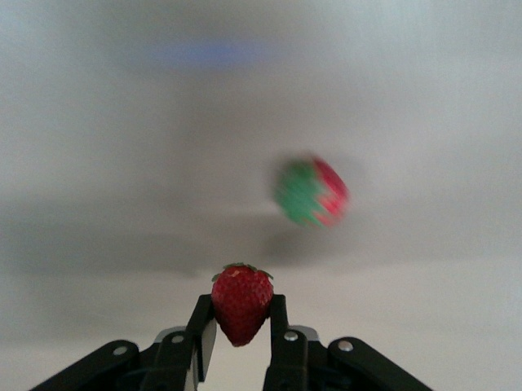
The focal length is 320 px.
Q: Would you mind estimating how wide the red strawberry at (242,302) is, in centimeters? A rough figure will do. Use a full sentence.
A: In reality, the red strawberry at (242,302) is 3 centimeters wide.
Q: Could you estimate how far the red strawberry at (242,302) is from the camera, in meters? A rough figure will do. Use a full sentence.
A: Seen from the camera, the red strawberry at (242,302) lies at a depth of 0.14 meters.
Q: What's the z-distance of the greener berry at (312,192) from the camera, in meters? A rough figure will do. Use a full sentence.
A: The camera sees the greener berry at (312,192) at a depth of 0.15 meters.
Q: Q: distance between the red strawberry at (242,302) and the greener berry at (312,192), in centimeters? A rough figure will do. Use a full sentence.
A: The 3D distance between the red strawberry at (242,302) and the greener berry at (312,192) comes to 6 centimeters.
